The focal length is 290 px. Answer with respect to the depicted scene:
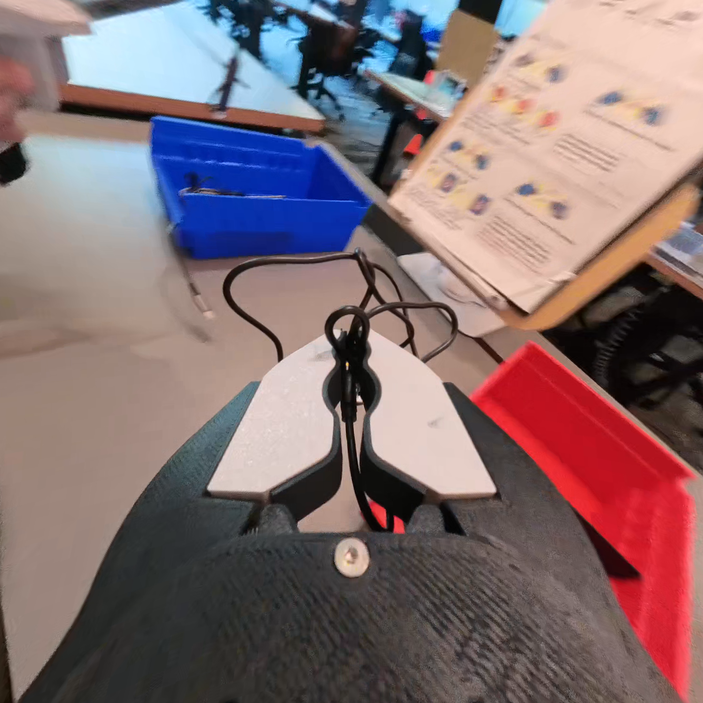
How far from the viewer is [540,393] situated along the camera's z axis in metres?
0.393

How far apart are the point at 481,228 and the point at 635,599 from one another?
1.424 ft

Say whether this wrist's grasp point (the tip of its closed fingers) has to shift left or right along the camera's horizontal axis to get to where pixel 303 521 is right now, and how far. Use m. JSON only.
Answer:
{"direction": "left", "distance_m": 0.044}

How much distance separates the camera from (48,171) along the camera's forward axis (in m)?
0.447

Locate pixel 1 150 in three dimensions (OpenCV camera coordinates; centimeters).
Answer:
(-27.5, -15.8, 23.1)

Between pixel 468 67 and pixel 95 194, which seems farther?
pixel 468 67

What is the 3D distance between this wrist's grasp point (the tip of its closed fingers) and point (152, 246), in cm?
42.0

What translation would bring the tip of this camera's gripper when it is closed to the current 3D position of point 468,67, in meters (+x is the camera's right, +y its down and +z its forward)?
(0.621, -1.495, 1.416)

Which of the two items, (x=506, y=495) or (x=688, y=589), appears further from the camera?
(x=688, y=589)

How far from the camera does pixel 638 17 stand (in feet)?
1.169

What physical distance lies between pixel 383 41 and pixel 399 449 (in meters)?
6.487

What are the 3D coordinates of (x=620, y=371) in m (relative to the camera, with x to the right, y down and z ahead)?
(1.746, 0.132, 1.912)

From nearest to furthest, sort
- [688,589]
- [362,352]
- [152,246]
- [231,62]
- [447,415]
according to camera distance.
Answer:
[447,415], [362,352], [688,589], [152,246], [231,62]

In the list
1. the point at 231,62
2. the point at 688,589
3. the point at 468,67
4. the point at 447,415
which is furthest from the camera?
the point at 468,67

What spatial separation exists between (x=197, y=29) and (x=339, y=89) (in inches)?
164.52

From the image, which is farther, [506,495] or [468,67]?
[468,67]

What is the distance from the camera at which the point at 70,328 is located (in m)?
0.313

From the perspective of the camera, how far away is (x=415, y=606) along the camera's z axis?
0.045 meters

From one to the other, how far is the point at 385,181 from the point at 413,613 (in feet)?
10.025

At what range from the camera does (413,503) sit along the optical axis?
0.221ft

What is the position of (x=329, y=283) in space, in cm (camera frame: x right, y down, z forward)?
(-3.7, -11.4, 49.3)

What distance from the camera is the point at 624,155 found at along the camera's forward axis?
35.6cm

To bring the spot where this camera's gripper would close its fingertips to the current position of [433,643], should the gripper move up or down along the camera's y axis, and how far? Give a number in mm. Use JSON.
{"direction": "down", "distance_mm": 49}

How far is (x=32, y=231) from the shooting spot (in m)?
0.373

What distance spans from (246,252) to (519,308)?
413 mm

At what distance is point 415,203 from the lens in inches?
18.85

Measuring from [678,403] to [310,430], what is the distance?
285.6 centimetres
